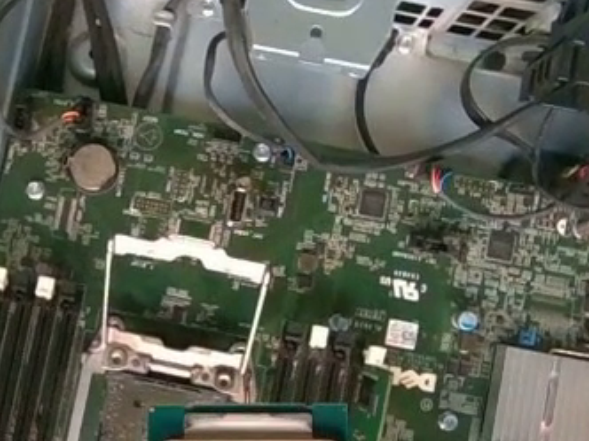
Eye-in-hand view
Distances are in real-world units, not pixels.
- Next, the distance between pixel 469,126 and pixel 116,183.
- Approximately 6.4 in
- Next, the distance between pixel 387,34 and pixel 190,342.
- Approximately 5.9 in
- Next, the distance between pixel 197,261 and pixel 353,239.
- Approximately 2.7 in
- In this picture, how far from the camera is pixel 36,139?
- Approximately 11.7 in
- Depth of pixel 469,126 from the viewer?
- Approximately 13.3 in
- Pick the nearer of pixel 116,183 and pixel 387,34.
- Pixel 387,34
